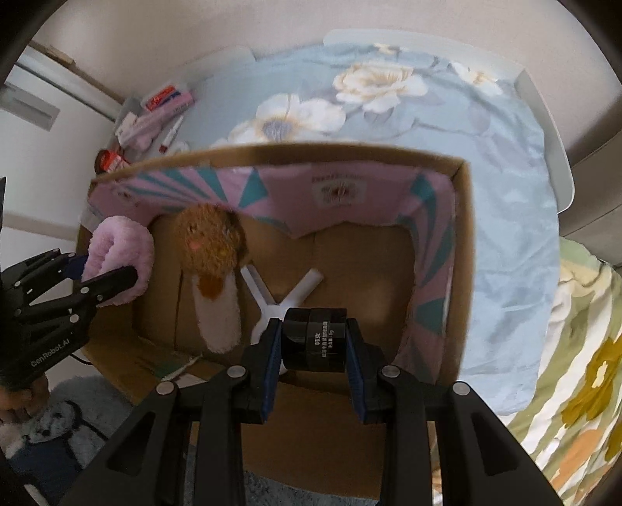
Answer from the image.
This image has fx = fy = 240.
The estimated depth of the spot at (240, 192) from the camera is fourteen centimetres.
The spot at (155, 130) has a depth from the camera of twenty-seven centimetres.
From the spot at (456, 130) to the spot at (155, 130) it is forty centimetres.
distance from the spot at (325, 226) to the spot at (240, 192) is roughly seven centimetres
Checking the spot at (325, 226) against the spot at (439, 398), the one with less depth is the spot at (439, 398).
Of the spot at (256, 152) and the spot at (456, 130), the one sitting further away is the spot at (456, 130).
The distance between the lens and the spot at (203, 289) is eighteen centimetres.
